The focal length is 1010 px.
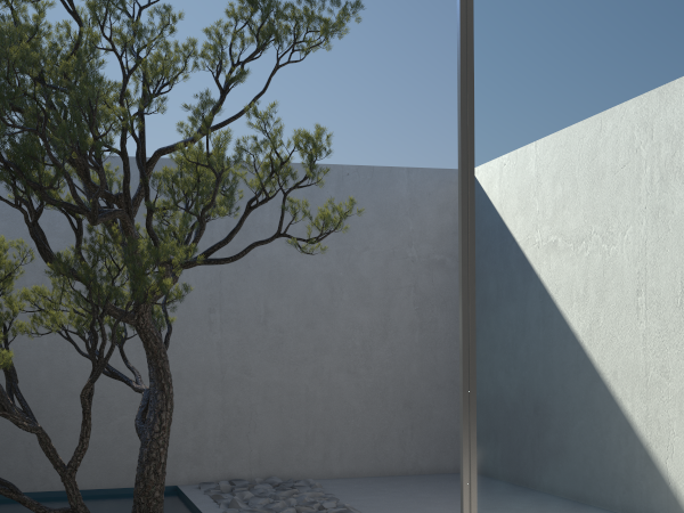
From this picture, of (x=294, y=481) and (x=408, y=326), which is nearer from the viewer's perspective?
(x=294, y=481)

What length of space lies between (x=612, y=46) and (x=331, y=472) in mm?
6228

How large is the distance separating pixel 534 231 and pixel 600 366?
1.46 feet

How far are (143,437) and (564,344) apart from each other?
3.10 metres

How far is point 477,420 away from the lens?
2854 mm

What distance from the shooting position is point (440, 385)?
9.06m

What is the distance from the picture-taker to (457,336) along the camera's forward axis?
915 cm

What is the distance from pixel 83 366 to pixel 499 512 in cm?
596

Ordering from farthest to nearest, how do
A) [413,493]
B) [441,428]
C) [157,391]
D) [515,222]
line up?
[441,428] → [413,493] → [157,391] → [515,222]

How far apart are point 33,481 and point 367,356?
3.03 m

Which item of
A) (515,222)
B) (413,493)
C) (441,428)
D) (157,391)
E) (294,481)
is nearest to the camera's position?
(515,222)

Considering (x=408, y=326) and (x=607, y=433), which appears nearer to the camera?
(x=607, y=433)

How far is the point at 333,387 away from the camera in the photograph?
28.8 ft

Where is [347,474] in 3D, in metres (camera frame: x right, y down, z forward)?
(0.05, 1.92, 8.74)

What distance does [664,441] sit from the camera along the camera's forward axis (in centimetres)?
302

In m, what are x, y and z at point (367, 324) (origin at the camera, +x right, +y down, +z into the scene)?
(0.23, 0.60, 8.92)

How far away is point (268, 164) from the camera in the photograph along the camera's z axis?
16.1 feet

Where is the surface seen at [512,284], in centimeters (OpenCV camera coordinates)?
(49, 8, 292)

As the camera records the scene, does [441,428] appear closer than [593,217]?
No

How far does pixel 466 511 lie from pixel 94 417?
593 cm

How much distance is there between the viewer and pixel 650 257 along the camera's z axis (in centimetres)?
306

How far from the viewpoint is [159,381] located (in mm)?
5522

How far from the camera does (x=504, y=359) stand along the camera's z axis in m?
2.89
